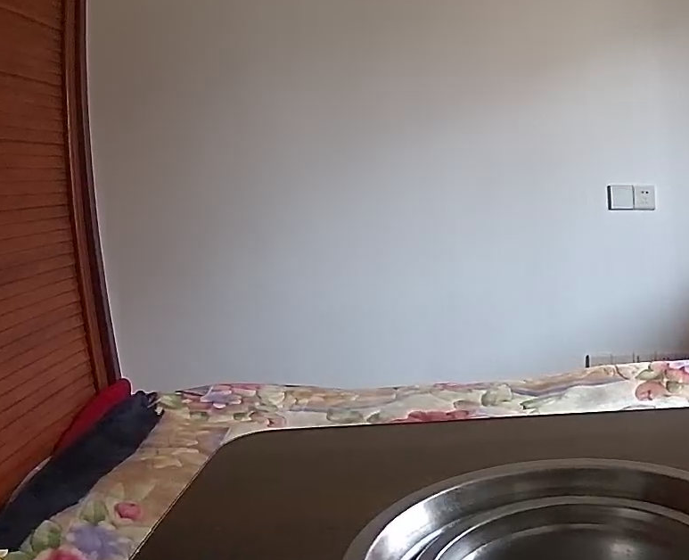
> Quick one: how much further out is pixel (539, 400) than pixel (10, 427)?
0.37 m
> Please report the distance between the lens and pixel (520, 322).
2.22 m
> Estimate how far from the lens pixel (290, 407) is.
1.47 m
